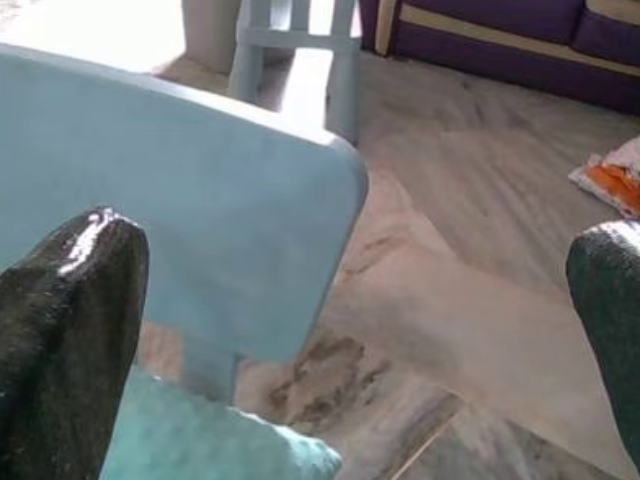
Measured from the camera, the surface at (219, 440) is 19.2 inches away.
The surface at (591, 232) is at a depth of 3.9 inches.
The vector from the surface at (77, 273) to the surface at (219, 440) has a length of 17.1 inches.
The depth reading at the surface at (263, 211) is 18.9 inches.
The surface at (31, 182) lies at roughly 20.9 inches from the camera.
